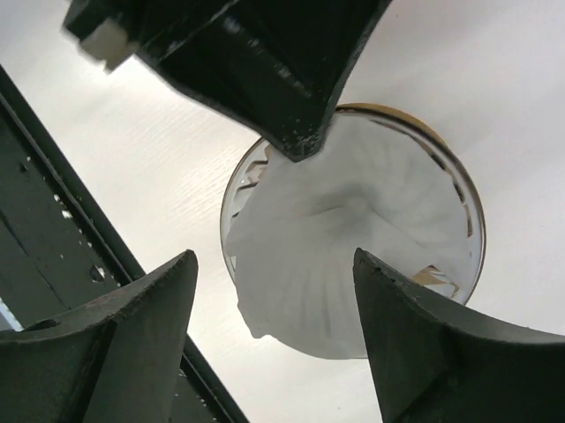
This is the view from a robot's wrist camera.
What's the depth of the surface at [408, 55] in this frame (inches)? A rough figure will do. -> 11 inches
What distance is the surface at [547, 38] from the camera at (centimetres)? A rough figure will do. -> 27 centimetres
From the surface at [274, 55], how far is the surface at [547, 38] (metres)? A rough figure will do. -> 0.29 metres
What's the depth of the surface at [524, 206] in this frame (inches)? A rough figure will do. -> 12 inches
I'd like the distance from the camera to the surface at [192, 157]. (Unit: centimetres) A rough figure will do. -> 31 centimetres
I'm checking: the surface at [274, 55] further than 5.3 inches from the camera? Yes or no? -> no
